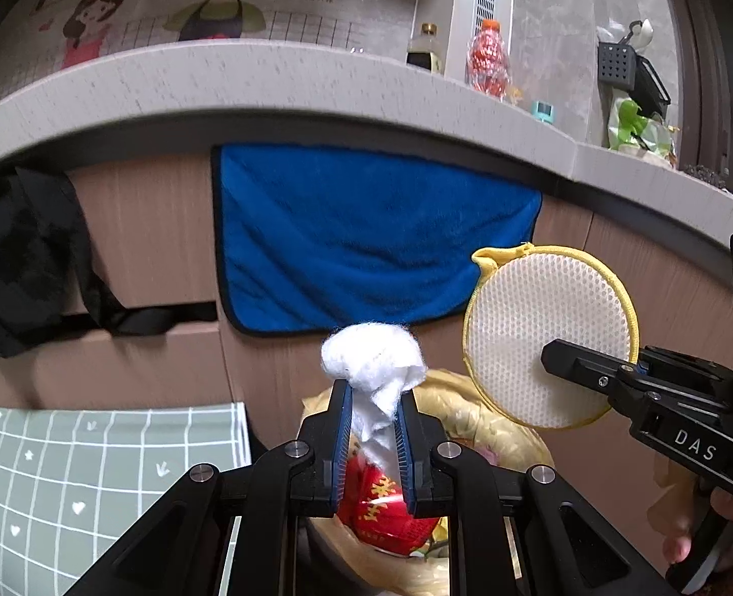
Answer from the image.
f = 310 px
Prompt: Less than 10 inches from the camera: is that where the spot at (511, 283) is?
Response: yes

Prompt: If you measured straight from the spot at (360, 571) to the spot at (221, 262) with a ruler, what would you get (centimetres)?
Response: Approximately 26.2 centimetres.

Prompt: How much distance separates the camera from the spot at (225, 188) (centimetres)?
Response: It's roughly 20.1 centimetres from the lens.

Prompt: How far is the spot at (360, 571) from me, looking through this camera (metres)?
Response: 0.162 metres, roughly.

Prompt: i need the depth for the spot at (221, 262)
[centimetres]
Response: The depth is 22.8 centimetres.

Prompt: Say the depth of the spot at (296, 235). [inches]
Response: Estimated at 9.5 inches.

